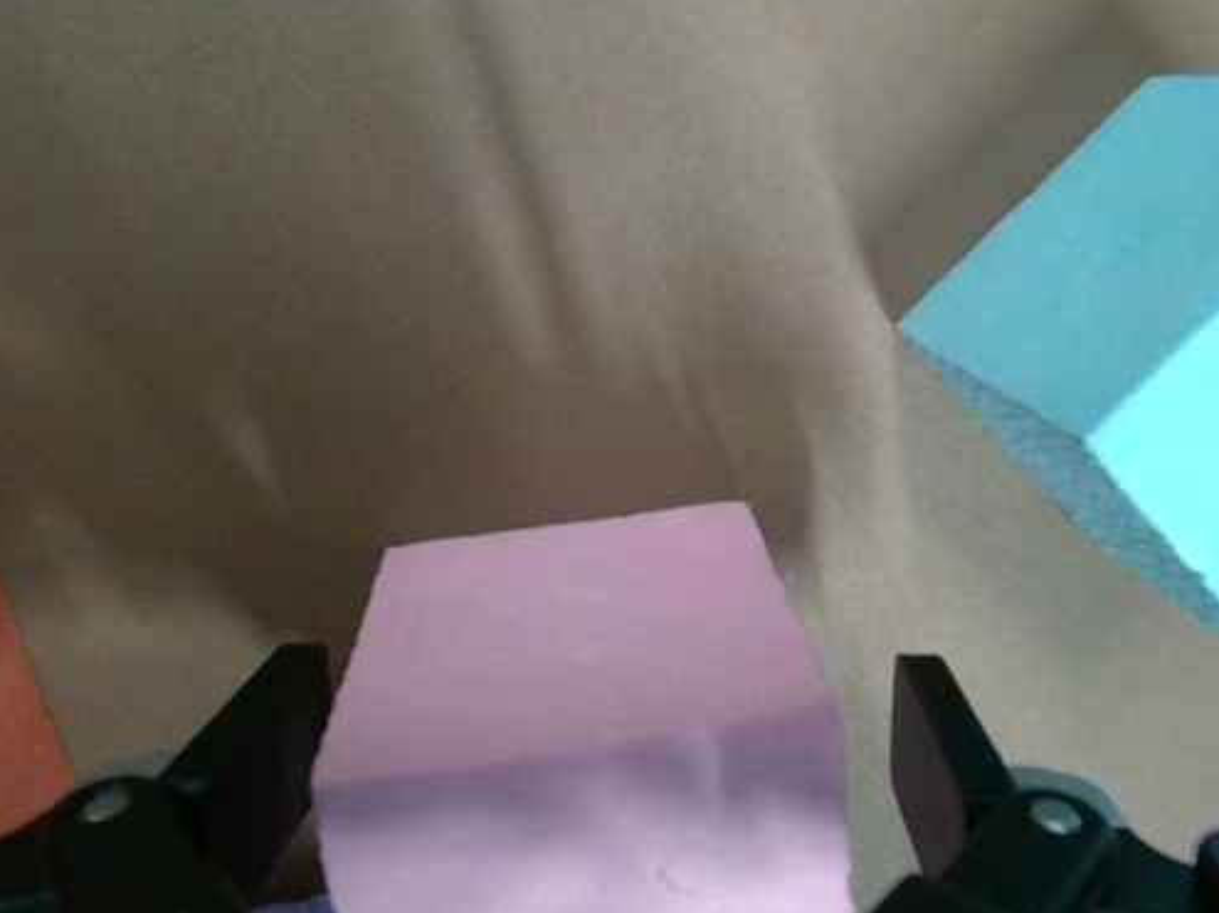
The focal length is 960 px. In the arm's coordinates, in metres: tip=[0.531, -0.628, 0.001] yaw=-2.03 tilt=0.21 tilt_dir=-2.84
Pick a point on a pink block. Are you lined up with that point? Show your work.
Pink block: at (578, 702)
Going straight down, the gripper lands at: (609, 672)
Gap right in the picture ≈ -0.007 m
Gap up in the picture ≈ 0.028 m, ignoring height (the point only appears below the landing spot because of the viewpoint)
Picture right, in the arm's axes = (cos(yaw), sin(yaw)) = (cos(-2.03), sin(-2.03)) = (-0.443, -0.896)
Picture up, in the arm's axes = (-sin(yaw), cos(yaw)) = (0.896, -0.443)
Move = gap right × picture right + gap up × picture up = -0.007 × (-0.443, -0.896) + 0.028 × (0.896, -0.443) = (0.028, -0.006) m
Target = tip + move = (0.531, -0.628) + (0.028, -0.006) = (0.559, -0.634) m
Distance to move = √(0.028² + (-0.006)²) = 0.029 m
Lined up (within 0.02 m)? 0.029 ≥ 0.02, so no
